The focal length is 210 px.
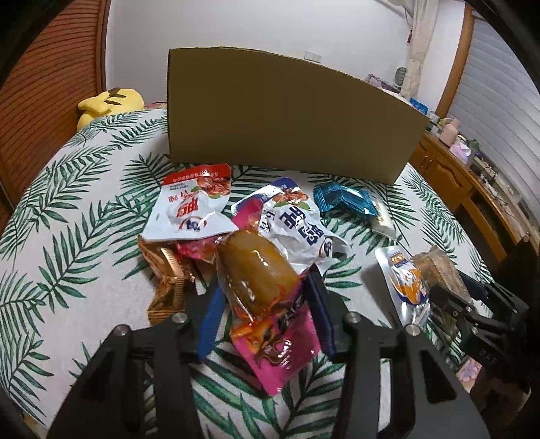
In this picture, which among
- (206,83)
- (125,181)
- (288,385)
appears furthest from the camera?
(125,181)

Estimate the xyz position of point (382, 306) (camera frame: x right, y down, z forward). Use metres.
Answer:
(0.088, 0.063, 0.135)

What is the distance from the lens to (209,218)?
0.140 m

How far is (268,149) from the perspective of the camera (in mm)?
208

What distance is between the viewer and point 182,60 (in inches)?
4.73

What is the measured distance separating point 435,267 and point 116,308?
253 mm

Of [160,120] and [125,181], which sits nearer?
[125,181]

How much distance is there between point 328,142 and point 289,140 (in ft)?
0.149

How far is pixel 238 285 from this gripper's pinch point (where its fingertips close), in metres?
0.029

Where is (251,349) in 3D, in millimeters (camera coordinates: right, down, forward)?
(-9, 66, 96)

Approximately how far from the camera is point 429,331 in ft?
0.400

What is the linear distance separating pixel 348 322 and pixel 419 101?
7.377 ft

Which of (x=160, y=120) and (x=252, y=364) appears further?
(x=160, y=120)

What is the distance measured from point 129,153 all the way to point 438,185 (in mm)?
1543

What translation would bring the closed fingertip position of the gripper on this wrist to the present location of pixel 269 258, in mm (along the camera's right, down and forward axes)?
(1, -17, -20)

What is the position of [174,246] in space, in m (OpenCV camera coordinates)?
(-0.060, 0.014, 0.122)

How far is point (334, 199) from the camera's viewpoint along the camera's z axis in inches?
7.36

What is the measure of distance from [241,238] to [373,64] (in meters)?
2.426

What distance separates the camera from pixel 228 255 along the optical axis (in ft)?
0.363

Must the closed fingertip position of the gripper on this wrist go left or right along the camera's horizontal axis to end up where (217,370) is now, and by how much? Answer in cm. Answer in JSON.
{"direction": "left", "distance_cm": 2.7}

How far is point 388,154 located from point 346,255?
6.44 inches

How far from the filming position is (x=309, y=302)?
101 millimetres

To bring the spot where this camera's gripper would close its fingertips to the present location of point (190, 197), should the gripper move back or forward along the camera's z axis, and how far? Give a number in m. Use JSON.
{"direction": "forward", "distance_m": 0.022}

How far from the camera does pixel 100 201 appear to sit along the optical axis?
0.478ft

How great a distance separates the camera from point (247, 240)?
0.379 ft

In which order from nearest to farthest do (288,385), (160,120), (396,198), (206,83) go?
1. (288,385)
2. (206,83)
3. (396,198)
4. (160,120)

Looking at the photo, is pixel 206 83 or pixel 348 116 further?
pixel 348 116
